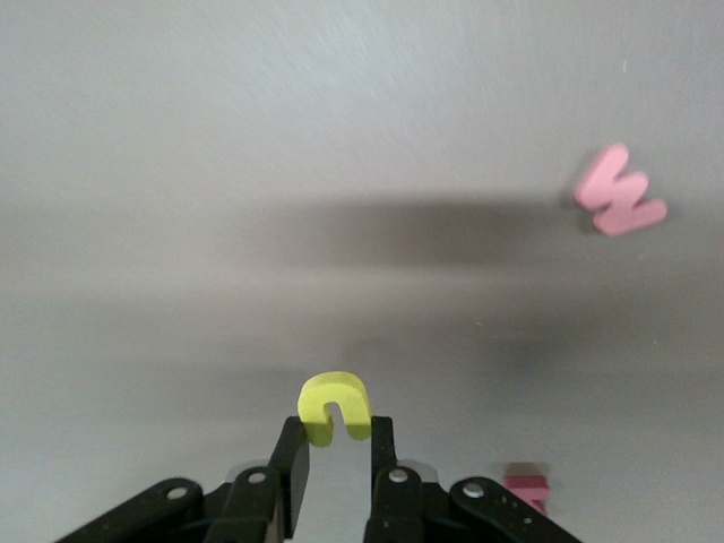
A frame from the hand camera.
| viewer distance to the surface at column 149, row 463 | 243 millimeters |
| the surface at column 138, row 448 / the surface at column 42, row 33 distance | 204 millimeters |
| distance from camera to the surface at column 138, row 448 | 240 millimeters |
| measured depth of the surface at column 42, row 33 | 179 millimeters |
| depth to the surface at column 657, row 290 | 190 millimeters |
| straight-line distance the surface at column 657, row 290 to the surface at column 410, row 194 | 117 millimeters |
| range to the surface at column 273, row 93 | 179 millimeters |
